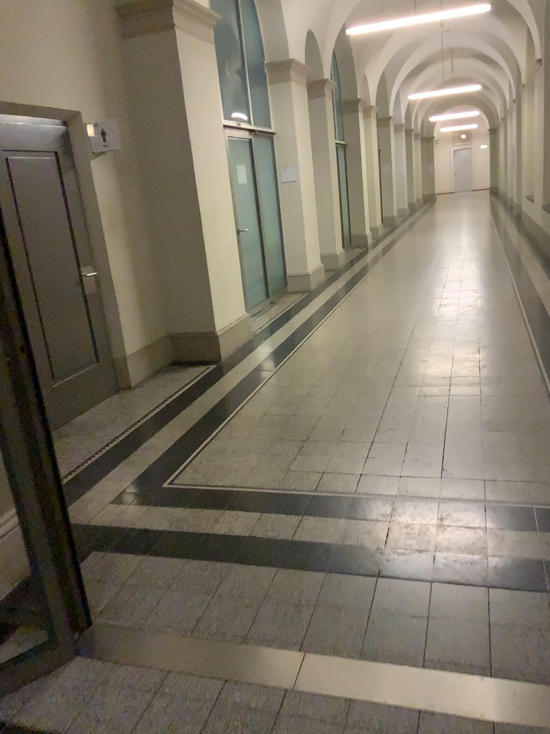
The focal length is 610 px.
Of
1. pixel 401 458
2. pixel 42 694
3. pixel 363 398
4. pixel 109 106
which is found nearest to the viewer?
pixel 42 694

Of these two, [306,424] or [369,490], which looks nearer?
[369,490]

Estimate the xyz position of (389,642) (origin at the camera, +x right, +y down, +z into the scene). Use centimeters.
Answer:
(38, 93, 201)

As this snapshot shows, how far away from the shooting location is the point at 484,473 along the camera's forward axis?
9.96ft

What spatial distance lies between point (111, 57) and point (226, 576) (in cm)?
429

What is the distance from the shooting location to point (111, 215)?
490 cm

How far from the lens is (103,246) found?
4789 millimetres

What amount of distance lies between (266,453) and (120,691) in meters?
1.77

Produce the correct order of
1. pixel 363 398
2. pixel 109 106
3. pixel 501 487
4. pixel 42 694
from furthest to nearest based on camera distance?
pixel 109 106 → pixel 363 398 → pixel 501 487 → pixel 42 694

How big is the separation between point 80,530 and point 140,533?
0.31 m

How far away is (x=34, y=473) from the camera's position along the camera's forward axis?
197 centimetres

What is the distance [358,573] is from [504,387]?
2.23 m

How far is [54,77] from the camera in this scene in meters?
4.25

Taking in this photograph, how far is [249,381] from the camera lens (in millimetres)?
4879

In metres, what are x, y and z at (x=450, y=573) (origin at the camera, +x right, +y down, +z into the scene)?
(0.67, 0.81, 2.31)

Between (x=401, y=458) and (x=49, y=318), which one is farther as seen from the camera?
(x=49, y=318)

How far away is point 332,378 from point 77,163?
97.3 inches

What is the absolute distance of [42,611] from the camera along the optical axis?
2223 mm

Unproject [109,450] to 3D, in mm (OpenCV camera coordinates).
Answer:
(-1031, 570, 3818)

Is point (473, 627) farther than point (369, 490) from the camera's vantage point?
No

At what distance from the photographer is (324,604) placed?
222 cm

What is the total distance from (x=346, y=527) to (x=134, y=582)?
931 millimetres

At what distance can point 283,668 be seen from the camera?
1957mm
